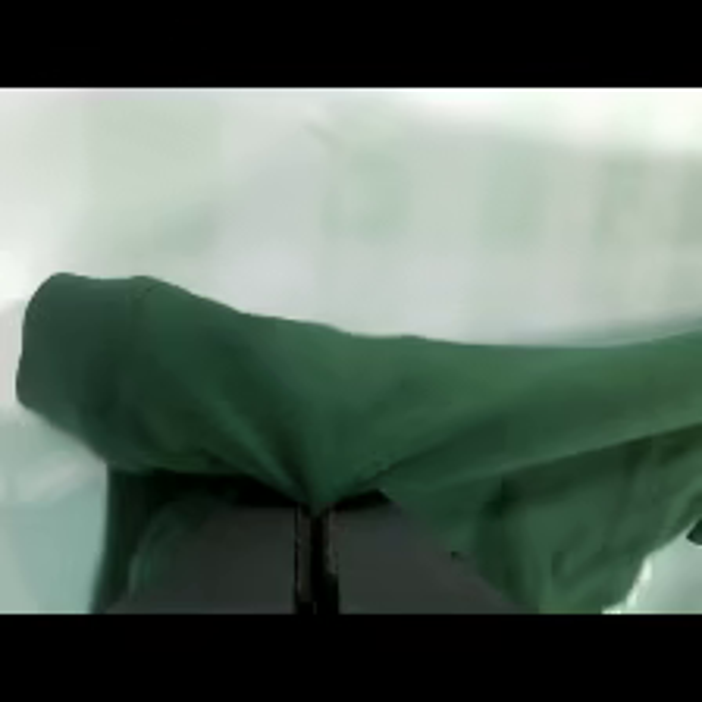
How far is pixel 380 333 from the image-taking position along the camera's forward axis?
276mm

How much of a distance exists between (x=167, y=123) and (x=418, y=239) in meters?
0.105

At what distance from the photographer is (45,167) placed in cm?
19.2

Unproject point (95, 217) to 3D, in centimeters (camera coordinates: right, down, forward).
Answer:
(-6.2, -3.9, 20.2)

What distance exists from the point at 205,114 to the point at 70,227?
0.168 ft

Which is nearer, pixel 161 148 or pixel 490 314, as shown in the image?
pixel 161 148

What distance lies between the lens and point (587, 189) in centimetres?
33.2

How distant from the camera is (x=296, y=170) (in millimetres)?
237

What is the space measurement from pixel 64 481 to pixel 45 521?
1.2 centimetres

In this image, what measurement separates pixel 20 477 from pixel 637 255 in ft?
0.979

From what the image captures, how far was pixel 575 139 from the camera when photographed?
0.319 m

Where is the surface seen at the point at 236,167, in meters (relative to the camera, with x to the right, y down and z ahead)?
(-0.027, -0.058, 0.225)

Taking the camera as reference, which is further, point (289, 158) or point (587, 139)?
point (587, 139)

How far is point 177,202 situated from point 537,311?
0.178 m

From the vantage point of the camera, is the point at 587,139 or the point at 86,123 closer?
the point at 86,123

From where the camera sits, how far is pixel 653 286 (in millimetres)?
383

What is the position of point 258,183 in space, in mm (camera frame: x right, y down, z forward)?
(-21, -55, 230)

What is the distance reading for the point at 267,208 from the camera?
0.767ft

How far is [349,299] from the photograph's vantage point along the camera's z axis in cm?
26.2

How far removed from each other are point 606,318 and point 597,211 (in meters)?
0.054

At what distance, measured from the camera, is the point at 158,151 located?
0.209 m
